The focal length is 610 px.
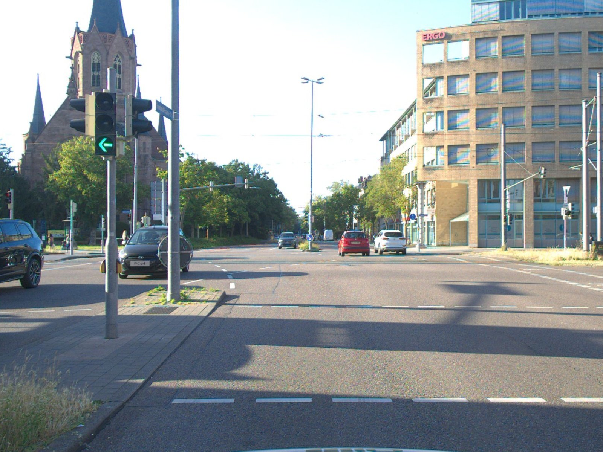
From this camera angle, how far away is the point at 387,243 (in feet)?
134

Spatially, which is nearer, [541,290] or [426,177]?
[541,290]

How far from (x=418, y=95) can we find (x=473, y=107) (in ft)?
19.9

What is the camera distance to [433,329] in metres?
9.01

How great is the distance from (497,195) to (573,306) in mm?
58670

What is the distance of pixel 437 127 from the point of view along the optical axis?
212ft

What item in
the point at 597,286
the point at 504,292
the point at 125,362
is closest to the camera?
the point at 125,362

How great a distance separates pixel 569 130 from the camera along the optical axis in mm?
60517

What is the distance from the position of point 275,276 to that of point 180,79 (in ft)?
25.9

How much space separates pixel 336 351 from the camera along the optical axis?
7486 millimetres

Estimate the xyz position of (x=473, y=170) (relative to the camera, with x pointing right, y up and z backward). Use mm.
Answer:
(17972, 5462, -62750)

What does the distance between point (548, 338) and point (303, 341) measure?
3376 mm

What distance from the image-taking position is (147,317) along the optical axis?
10.2 metres

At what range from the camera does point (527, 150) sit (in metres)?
61.3

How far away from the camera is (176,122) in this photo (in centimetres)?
1223

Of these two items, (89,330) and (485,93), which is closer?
(89,330)

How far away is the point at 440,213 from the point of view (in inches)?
2926

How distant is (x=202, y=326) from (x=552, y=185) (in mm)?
60143

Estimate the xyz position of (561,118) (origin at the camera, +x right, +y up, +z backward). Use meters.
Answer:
(26.39, 10.46, -60.86)

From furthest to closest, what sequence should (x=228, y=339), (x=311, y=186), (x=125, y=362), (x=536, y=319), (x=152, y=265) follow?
(x=311, y=186), (x=152, y=265), (x=536, y=319), (x=228, y=339), (x=125, y=362)

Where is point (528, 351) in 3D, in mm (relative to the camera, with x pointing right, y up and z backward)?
(2820, -1481, -7475)

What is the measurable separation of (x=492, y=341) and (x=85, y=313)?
707 centimetres

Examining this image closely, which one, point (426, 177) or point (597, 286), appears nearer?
point (597, 286)
